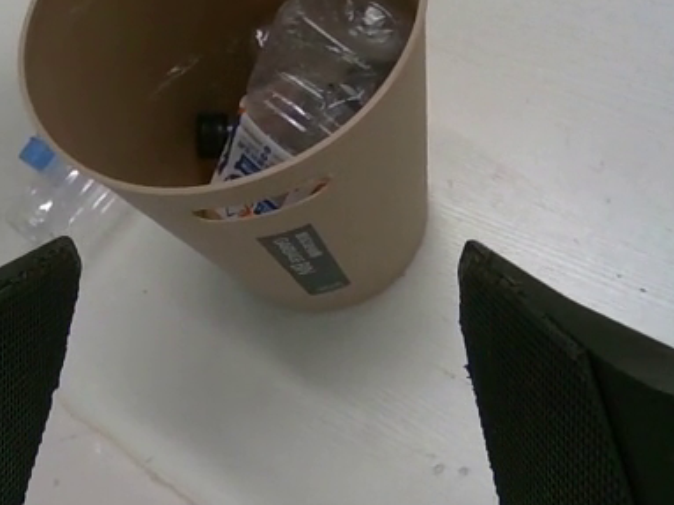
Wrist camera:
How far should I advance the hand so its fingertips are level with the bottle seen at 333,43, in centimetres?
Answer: 16.6cm
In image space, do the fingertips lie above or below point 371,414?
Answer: above
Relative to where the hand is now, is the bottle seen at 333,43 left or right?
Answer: right
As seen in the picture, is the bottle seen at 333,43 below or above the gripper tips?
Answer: above
